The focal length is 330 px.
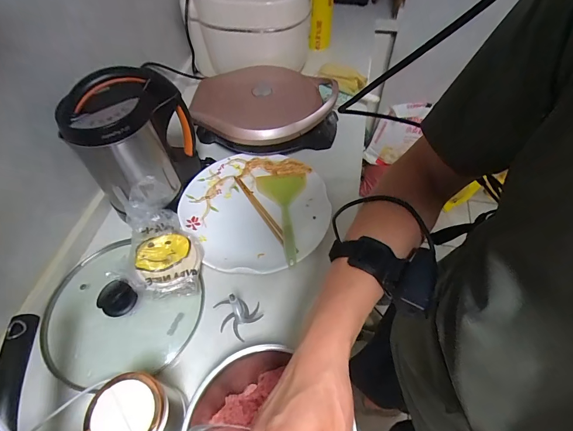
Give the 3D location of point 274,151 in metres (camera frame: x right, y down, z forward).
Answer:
(-0.029, -0.155, 0.813)

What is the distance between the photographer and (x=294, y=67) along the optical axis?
1.114 metres

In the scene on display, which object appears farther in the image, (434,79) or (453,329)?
(434,79)

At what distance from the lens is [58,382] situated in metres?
0.547

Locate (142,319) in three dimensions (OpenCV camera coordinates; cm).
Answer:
(-25.8, 18.5, 59.5)

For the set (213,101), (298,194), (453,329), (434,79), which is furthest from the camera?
(434,79)

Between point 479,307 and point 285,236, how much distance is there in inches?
16.92

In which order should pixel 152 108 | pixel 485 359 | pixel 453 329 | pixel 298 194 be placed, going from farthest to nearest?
pixel 298 194 > pixel 152 108 > pixel 453 329 > pixel 485 359

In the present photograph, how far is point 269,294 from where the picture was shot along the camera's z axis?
616mm

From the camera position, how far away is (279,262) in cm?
64.4

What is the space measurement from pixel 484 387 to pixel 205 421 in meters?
0.402

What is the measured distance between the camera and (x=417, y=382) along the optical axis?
0.394 meters

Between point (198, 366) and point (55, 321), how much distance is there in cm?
27.4

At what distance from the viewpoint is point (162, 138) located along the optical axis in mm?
676

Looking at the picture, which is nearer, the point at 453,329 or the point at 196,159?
the point at 453,329

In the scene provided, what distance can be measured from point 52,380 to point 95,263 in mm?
208

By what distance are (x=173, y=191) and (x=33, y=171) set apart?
251 millimetres

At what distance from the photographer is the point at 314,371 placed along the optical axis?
10.78 inches

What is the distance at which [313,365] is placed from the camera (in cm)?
27.8

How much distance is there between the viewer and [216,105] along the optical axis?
0.963 metres

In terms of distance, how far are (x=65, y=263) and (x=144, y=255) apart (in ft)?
0.584

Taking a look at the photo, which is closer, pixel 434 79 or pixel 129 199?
pixel 129 199

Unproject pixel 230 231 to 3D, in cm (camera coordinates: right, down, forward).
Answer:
(-11.9, 3.4, 70.9)
